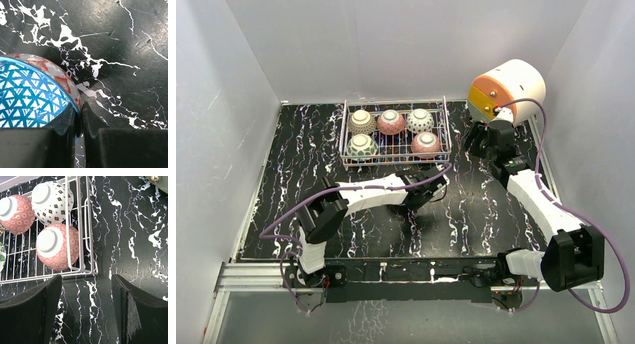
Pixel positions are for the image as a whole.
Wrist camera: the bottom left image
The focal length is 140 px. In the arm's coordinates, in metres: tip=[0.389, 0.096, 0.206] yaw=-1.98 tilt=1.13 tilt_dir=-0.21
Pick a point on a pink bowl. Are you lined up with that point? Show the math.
Pink bowl: pixel (57, 245)
Going straight down, the gripper lands at: (120, 284)
Gap right in the image ≈ -0.109 m
Gap up in the image ≈ 0.077 m
Image right, in the arm's axes = (cos(yaw), sin(yaw)) = (cos(-1.98), sin(-1.98)) = (-0.398, -0.917)
Image up, in the arm's axes = (-sin(yaw), cos(yaw)) = (0.917, -0.398)
Move = gap right × image right + gap up × image up = -0.109 × (-0.398, -0.917) + 0.077 × (0.917, -0.398) = (0.114, 0.069) m
New position = tip + move = (0.389, 0.096) + (0.114, 0.069) = (0.503, 0.165) m
Length of the move = √(0.114² + 0.069²) = 0.133 m
Lined up (within 0.02 m)? 0.133 ≥ 0.02, so no
